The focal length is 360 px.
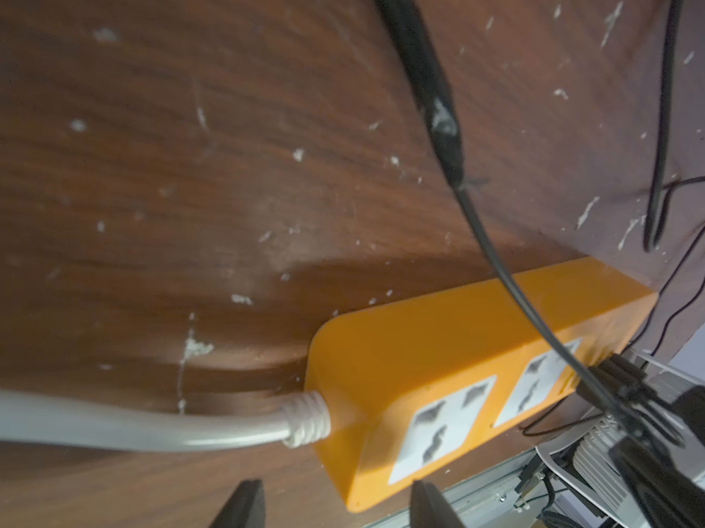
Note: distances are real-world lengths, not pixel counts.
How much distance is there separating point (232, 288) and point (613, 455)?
0.153 metres

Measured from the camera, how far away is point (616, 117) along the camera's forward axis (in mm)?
139

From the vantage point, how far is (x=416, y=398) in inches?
3.50

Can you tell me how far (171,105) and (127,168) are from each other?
0.013 metres

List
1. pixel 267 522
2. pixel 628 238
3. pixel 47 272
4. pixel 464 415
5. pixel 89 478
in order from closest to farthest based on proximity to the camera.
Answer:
pixel 47 272 < pixel 89 478 < pixel 464 415 < pixel 267 522 < pixel 628 238

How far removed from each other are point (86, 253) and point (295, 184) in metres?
0.043

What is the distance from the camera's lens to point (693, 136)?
18.3 centimetres

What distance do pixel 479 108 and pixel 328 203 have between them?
0.049 metres

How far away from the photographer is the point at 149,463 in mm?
92

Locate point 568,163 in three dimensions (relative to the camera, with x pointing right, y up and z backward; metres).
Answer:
(0.078, 0.034, -0.135)

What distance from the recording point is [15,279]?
0.057 metres

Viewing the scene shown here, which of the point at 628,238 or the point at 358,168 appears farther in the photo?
the point at 628,238

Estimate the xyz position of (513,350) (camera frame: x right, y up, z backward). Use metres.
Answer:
(0.047, -0.024, -0.107)

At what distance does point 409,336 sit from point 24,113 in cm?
9.2

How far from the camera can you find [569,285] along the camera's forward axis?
0.147m

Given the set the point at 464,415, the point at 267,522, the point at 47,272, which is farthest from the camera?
the point at 267,522

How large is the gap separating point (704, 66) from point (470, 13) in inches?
5.47

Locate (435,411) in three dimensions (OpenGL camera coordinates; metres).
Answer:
(0.023, -0.038, -0.098)

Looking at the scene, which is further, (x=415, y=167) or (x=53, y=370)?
(x=415, y=167)

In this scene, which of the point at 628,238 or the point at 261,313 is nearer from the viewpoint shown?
the point at 261,313

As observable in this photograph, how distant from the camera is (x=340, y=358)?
0.096 metres

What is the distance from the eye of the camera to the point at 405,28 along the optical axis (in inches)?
2.80

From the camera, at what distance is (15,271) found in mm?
57
